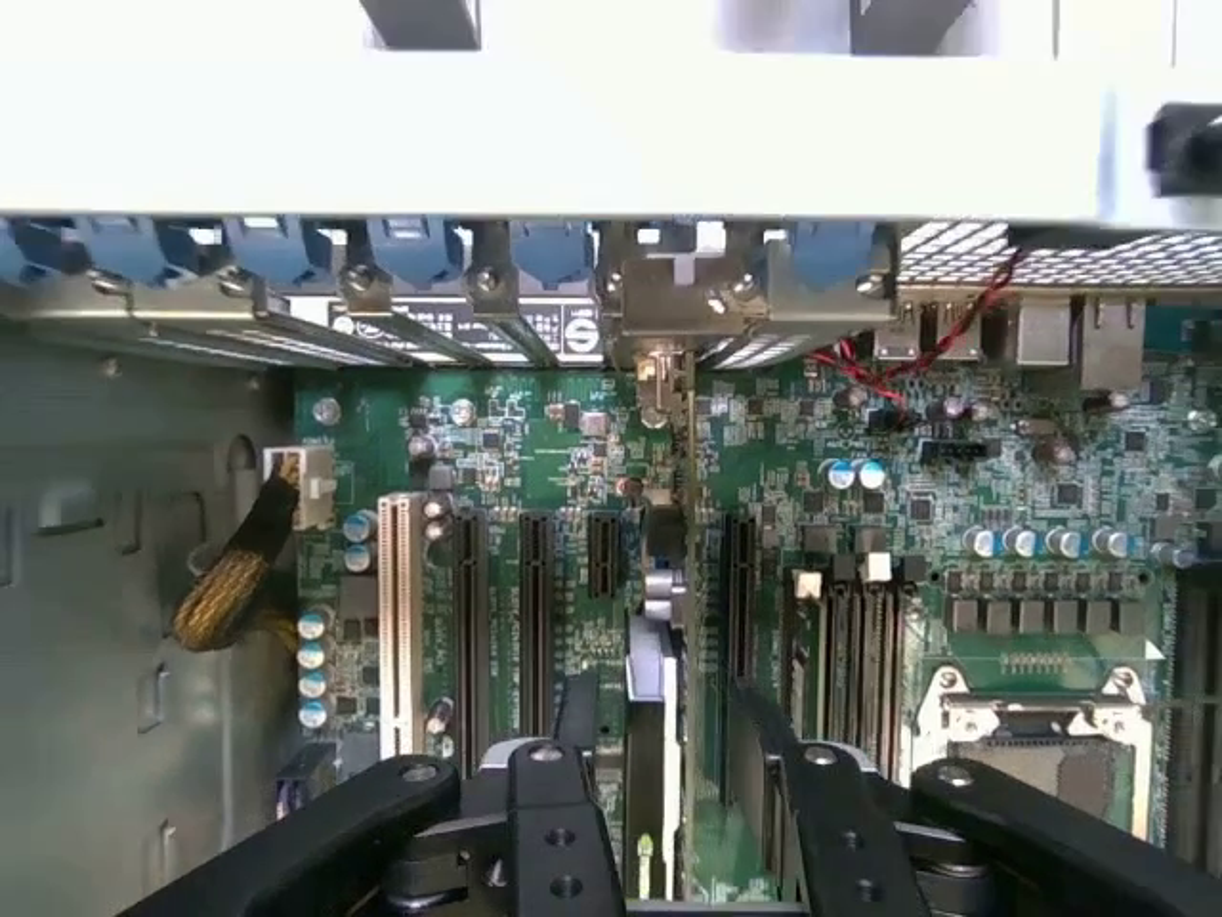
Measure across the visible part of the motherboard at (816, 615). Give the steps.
Actual size ≈ 27.3 cm
Edge pixels: (299, 653), (1177, 589)
Size in the image = √((1177 - 299)² + (653 - 589)²) = 880 px
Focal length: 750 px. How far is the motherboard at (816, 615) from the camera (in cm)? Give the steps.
Depth = focal length · actual size / size in the image = 750 · 27.3 / 880 = 23.3 cm
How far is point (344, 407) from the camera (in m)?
0.23
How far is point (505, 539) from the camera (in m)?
0.23
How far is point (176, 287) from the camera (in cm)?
11.8
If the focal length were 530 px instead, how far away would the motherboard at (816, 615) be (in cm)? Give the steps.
Depth = focal length · actual size / size in the image = 530 · 27.3 / 880 = 16.4 cm
